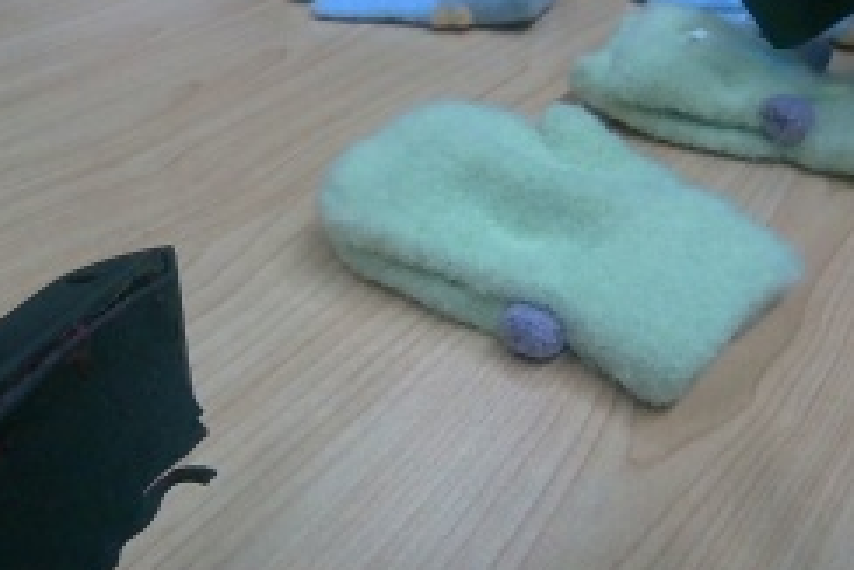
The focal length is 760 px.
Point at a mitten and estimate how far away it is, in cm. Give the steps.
Position in the image: (512, 218)
Endpoints: (364, 140), (744, 326)
Size in the image = √((744 − 364)² + (326 − 140)²) = 423 px
True size ≈ 10.7 cm
Distance from the camera = focal length × true size ÷ size in the image = 760 × 10.7 ÷ 423 = 19.2 cm
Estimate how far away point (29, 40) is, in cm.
33.5
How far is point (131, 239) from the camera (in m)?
0.217
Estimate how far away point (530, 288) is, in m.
0.176
